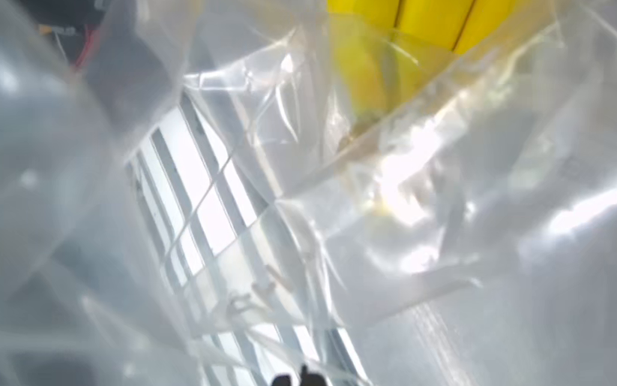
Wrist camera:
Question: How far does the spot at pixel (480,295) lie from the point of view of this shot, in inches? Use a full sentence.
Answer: Along the camera's viewing axis, the spot at pixel (480,295) is 9.8 in out.

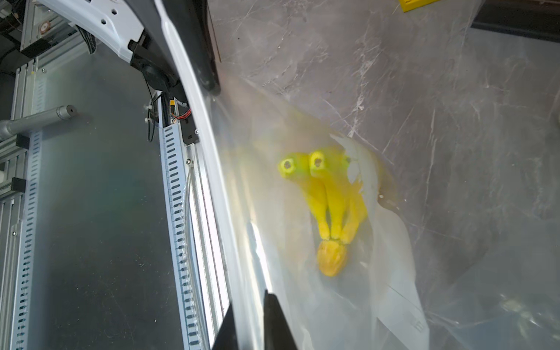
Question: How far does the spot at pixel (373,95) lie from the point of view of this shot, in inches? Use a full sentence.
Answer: Along the camera's viewing axis, the spot at pixel (373,95) is 15.2 in out.

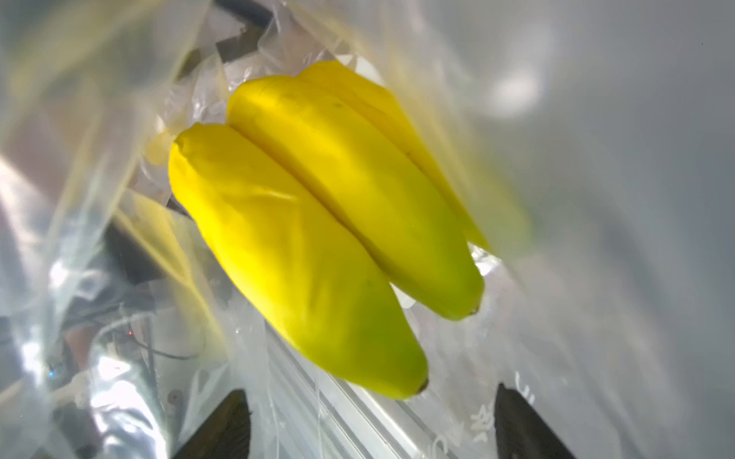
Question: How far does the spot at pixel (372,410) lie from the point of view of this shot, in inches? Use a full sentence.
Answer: Along the camera's viewing axis, the spot at pixel (372,410) is 9.6 in out.

